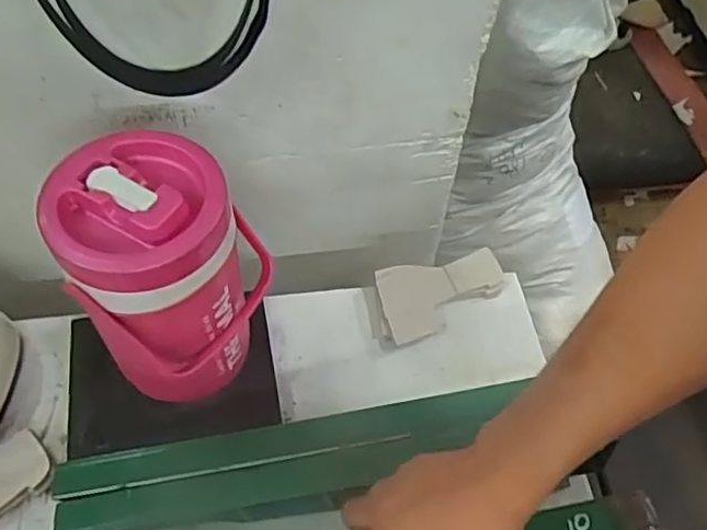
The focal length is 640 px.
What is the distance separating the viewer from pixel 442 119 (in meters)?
0.746

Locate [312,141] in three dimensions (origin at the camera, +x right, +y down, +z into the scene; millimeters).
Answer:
(-46, -140, 728)

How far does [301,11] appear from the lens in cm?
58.9

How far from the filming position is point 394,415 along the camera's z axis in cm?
56.3

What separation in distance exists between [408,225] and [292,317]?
26.0cm

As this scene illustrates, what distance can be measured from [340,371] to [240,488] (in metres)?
0.176

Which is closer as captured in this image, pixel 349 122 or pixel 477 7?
pixel 477 7

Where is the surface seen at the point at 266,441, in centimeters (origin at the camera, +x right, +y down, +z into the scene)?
(-7.6, 15.4, 56.3)

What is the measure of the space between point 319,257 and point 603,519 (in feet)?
1.703

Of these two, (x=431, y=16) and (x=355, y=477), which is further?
(x=431, y=16)

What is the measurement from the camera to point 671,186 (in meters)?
1.717

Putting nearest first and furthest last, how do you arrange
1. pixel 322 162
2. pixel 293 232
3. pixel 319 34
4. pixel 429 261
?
pixel 319 34 → pixel 322 162 → pixel 293 232 → pixel 429 261

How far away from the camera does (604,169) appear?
1.634m

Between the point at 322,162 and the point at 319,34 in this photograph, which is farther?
the point at 322,162

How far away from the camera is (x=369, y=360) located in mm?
696

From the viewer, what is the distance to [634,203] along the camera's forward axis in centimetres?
176.1

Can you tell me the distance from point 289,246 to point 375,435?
15.16 inches

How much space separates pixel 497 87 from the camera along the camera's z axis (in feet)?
2.621

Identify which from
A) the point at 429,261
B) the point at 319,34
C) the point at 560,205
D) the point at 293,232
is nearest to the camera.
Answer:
the point at 319,34

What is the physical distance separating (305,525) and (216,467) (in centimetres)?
10.4

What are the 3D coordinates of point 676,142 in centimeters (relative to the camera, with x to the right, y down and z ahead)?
(83.8, -31.7, 166.7)

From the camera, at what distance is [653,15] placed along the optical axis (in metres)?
1.987

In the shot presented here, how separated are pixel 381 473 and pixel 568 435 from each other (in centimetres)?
22.2
